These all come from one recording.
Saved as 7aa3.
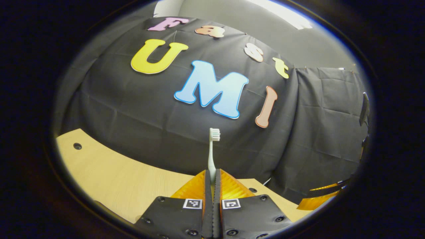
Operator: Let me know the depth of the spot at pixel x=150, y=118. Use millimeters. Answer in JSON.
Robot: {"answer_mm": 496}
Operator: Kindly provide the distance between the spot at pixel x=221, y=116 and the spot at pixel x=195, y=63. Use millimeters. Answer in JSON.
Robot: {"answer_mm": 422}
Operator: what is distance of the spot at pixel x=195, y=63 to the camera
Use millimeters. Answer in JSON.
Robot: {"answer_mm": 581}
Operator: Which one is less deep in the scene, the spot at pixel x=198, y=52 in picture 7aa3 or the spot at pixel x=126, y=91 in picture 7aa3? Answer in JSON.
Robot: {"answer": "spot at pixel x=126, y=91 in picture 7aa3"}
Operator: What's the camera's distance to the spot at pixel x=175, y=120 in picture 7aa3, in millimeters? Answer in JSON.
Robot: {"answer_mm": 539}
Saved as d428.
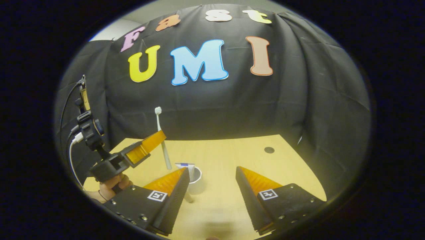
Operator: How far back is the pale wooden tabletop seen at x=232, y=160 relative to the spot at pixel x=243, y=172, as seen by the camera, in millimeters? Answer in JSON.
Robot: {"answer_mm": 318}
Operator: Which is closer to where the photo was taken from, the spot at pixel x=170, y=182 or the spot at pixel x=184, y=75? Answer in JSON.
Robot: {"answer": "spot at pixel x=170, y=182"}
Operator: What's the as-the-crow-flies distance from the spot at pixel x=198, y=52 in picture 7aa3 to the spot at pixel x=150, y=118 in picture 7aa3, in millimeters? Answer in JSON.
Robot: {"answer_mm": 582}
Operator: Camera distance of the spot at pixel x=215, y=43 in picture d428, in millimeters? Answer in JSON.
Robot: {"answer_mm": 473}
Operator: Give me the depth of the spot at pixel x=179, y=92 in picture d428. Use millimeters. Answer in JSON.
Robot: {"answer_mm": 618}
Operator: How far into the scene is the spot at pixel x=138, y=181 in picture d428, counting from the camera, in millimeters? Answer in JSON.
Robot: {"answer_mm": 290}
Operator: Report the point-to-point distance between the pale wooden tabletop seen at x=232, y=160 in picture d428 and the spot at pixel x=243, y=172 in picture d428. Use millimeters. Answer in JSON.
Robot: {"answer_mm": 340}
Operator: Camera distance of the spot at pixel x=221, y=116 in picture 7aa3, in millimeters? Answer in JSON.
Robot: {"answer_mm": 614}
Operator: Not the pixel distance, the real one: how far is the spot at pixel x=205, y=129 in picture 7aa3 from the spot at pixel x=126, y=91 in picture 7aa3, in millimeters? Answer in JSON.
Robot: {"answer_mm": 539}
